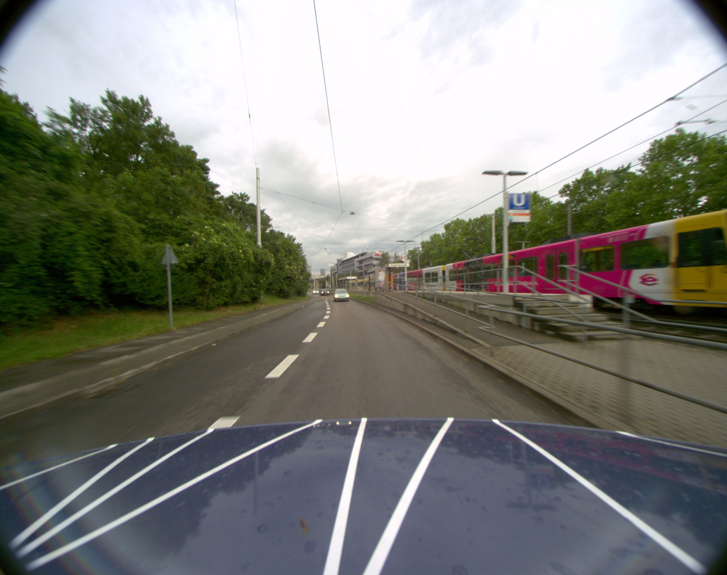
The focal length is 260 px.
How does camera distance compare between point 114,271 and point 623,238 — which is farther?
point 623,238

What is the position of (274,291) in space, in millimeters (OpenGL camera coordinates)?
(-9310, -97, -26145)

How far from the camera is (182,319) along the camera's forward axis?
36.9 ft

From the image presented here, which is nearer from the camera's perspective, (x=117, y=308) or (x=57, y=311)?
(x=57, y=311)

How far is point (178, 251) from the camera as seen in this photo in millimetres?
11494

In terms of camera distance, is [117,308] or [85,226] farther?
[117,308]

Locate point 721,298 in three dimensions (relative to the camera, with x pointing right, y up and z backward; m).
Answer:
(10.94, -0.26, -7.82)

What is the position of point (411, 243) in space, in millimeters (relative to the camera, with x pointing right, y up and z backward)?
(3603, 3657, -19869)

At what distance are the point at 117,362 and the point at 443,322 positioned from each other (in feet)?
29.4

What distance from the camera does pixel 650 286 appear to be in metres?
9.44

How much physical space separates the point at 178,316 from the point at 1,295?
5.93 metres

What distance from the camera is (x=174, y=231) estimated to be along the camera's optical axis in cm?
1235

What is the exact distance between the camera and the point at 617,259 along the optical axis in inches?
413

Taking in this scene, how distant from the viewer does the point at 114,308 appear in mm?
10227

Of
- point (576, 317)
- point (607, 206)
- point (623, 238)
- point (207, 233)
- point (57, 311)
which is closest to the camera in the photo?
point (576, 317)

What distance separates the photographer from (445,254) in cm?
5729

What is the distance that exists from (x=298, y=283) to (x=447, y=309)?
21.4 m

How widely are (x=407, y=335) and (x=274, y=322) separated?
25.4ft

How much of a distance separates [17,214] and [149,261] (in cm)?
419

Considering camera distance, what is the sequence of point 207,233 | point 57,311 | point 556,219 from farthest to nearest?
1. point 556,219
2. point 207,233
3. point 57,311

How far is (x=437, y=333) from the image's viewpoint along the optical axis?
810 centimetres

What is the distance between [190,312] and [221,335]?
543cm

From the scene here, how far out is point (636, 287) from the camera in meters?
9.87
